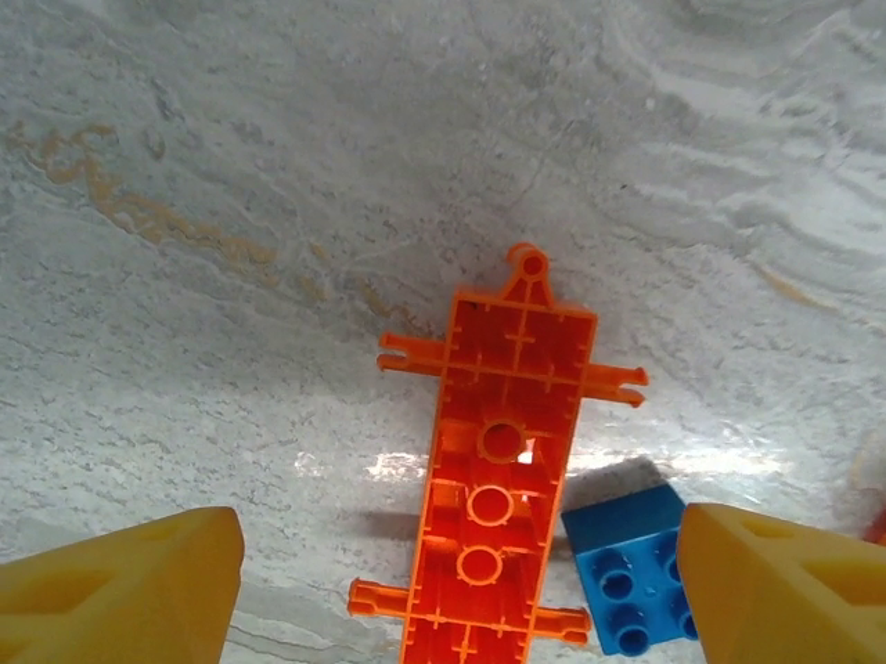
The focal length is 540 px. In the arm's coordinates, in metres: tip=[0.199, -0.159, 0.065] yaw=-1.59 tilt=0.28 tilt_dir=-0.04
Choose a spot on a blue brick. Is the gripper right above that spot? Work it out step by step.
Blue brick: pixel (630, 581)
Spot straight below the gripper: (456, 443)
Offset right in the picture ≈ 0.043 m
Offset up in the picture ≈ -0.032 m
Picture right, in the arm's axes = (cos(yaw), sin(yaw)) = (cos(-1.59), sin(-1.59)) = (-0.019, -1.000)
Picture up, in the arm's axes = (-sin(yaw), cos(yaw)) = (1.000, -0.019)
Move = offset right · picture right + offset up · picture up = 0.043 · (-0.019, -1.000) + (-0.032) · (1.000, -0.019) = (-0.033, -0.042) m
Target = tip + move = (0.199, -0.159) + (-0.033, -0.042) = (0.166, -0.201) m
Distance to move = √((-0.033)² + (-0.042)²) = 0.053 m
Lined up (within 0.02 m)? 0.053 ≥ 0.02, so no
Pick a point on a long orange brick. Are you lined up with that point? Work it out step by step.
Long orange brick: pixel (499, 471)
Spot straight below the gripper: (456, 443)
Offset right in the picture ≈ 0.010 m
Offset up in the picture ≈ -0.005 m
Picture right, in the arm's axes = (cos(yaw), sin(yaw)) = (cos(-1.59), sin(-1.59)) = (-0.019, -1.000)
Picture up, in the arm's axes = (-sin(yaw), cos(yaw)) = (1.000, -0.019)
Move = offset right · picture right + offset up · picture up = 0.010 · (-0.019, -1.000) + (-0.005) · (1.000, -0.019) = (-0.005, -0.010) m
Target = tip + move = (0.199, -0.159) + (-0.005, -0.010) = (0.194, -0.169) m
Distance to move = √((-0.005)² + (-0.010)²) = 0.011 m
Lined up (within 0.02 m)? 0.011 < 0.02, so yes
